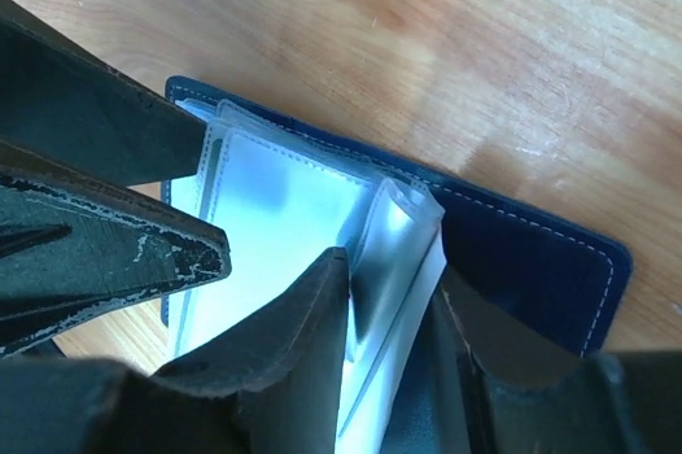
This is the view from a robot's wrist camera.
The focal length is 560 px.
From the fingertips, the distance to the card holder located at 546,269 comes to 4.6 centimetres.
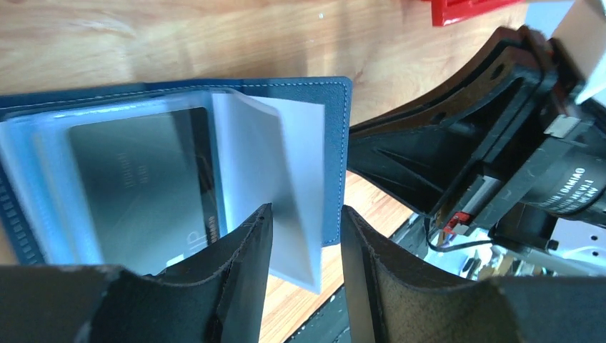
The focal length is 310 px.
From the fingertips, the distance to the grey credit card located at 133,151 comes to 7.9 centimetres.
